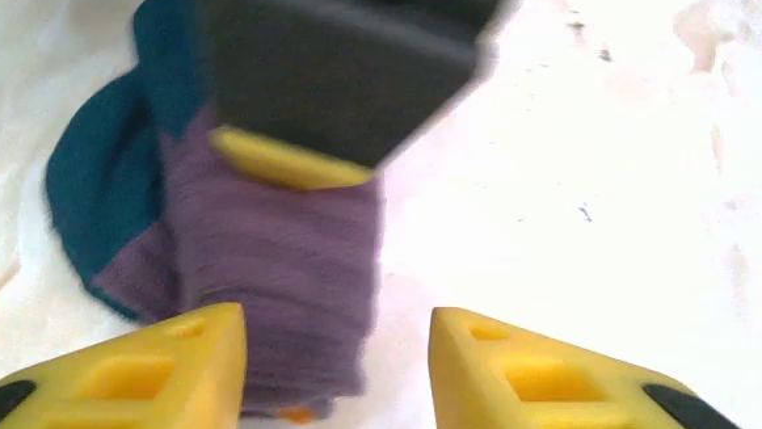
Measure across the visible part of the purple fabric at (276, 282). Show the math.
Physical size ≈ 6.6 cm
Endpoints: (153, 227), (372, 325)
Size in the image = √((372 - 153)² + (325 - 227)²) = 240 px
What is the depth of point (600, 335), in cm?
17.3
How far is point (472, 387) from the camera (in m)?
0.067
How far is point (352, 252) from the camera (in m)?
0.135
